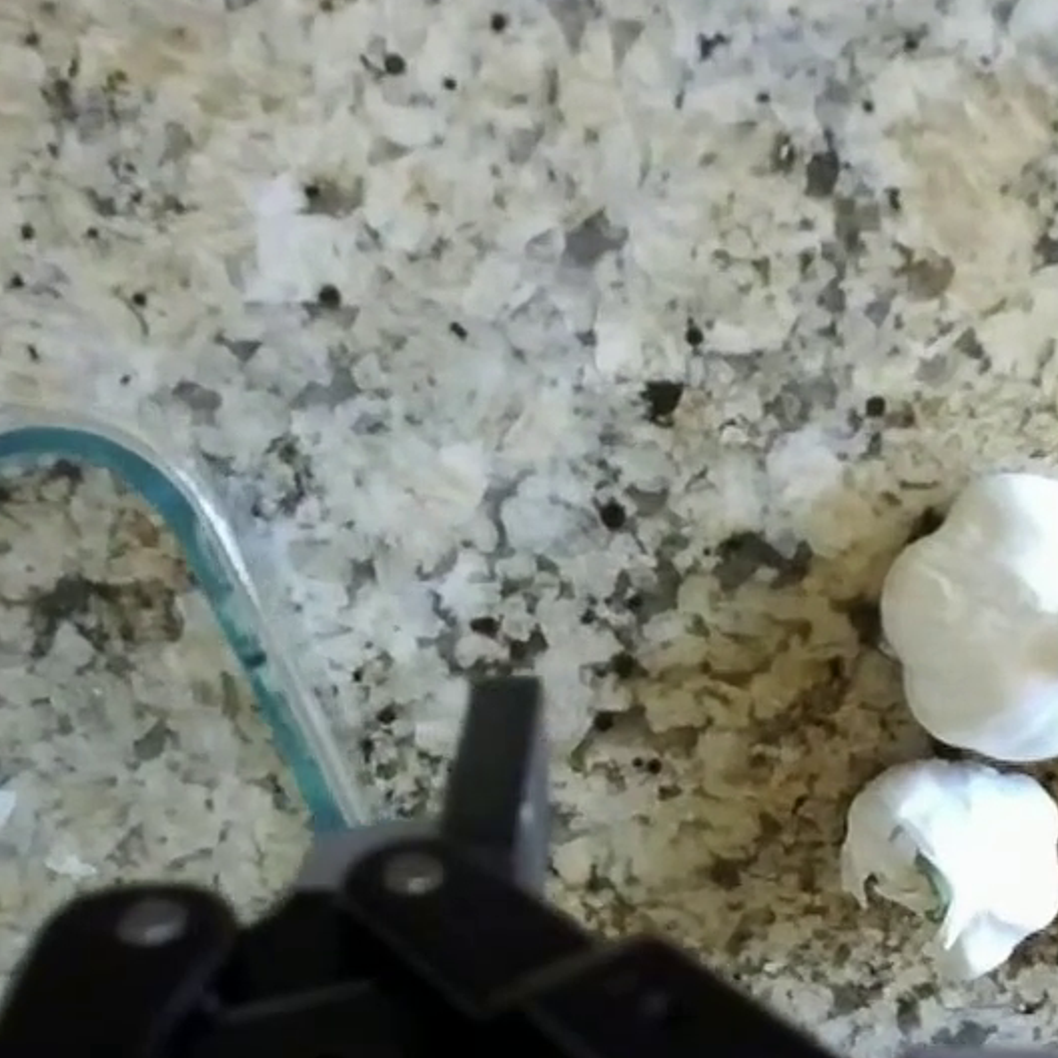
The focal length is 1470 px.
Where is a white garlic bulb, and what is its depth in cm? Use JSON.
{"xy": [948, 818], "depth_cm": 32.2}
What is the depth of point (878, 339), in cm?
31.2
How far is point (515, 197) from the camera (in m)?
0.298
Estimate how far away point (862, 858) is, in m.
0.331
